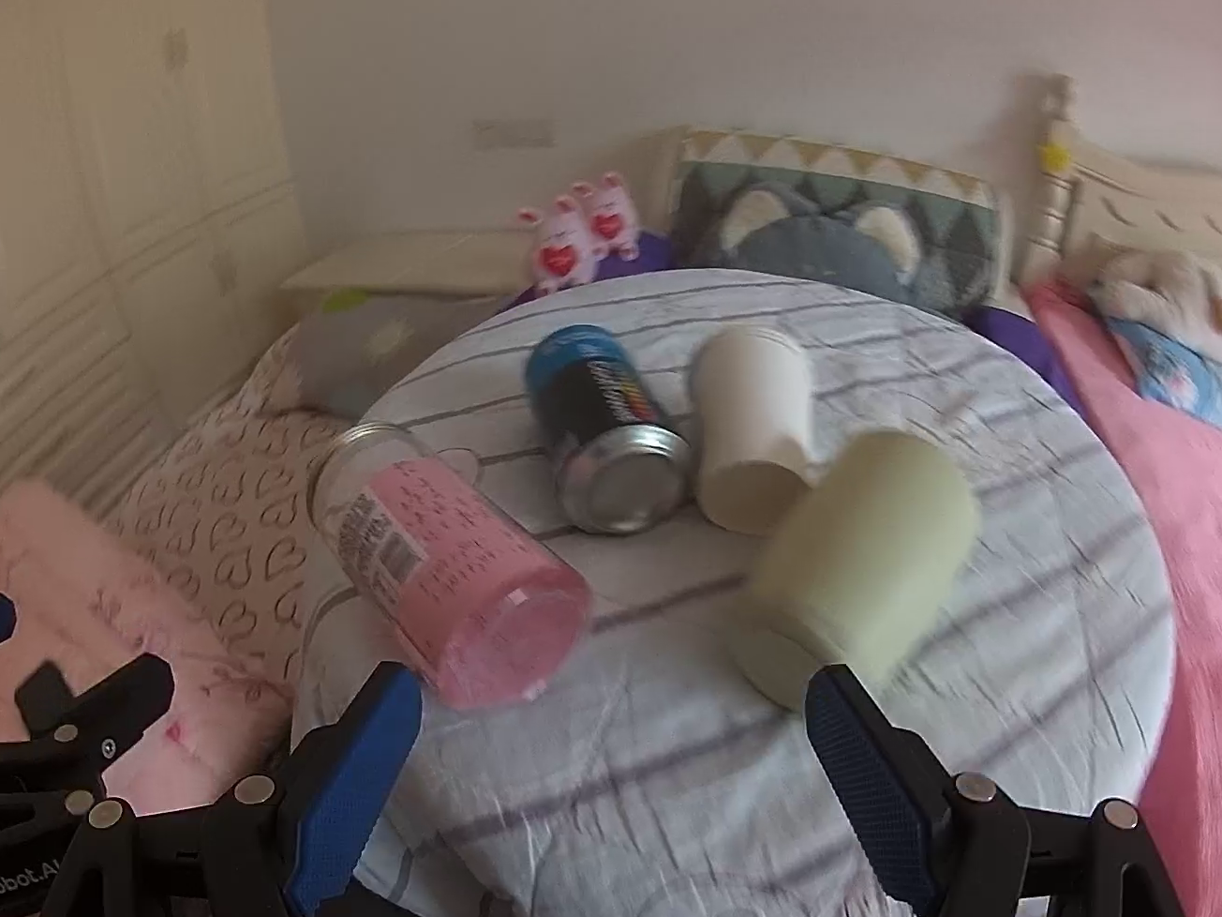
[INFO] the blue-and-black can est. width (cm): 5.5
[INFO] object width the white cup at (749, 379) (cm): 5.3
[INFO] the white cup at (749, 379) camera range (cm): 27.2
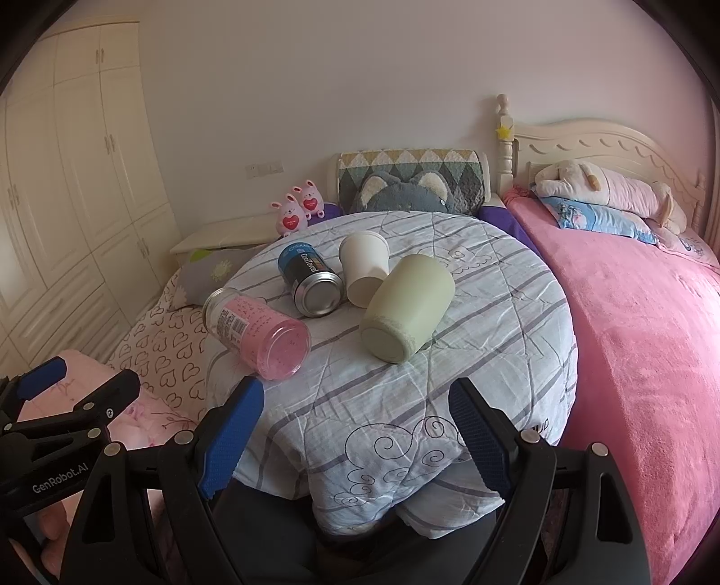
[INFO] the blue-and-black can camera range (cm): 32.4
